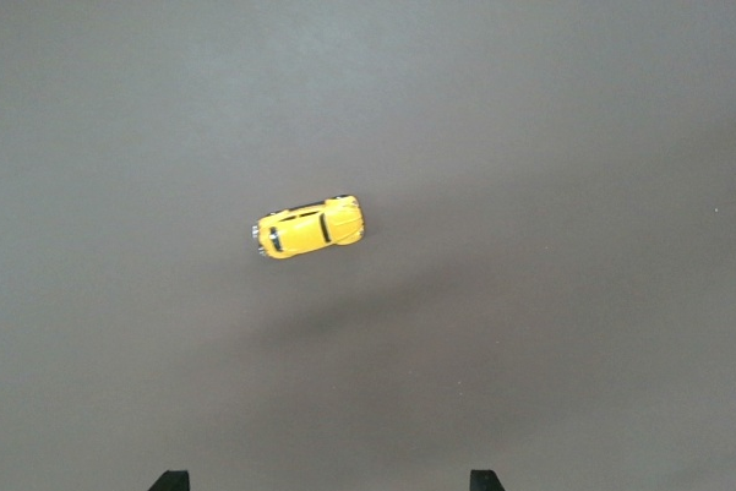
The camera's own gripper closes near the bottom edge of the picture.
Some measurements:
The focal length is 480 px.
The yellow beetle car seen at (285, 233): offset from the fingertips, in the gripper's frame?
Left 6.4 cm, up 10.0 cm, forward 30.8 cm
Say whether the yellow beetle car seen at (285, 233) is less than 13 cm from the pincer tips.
No
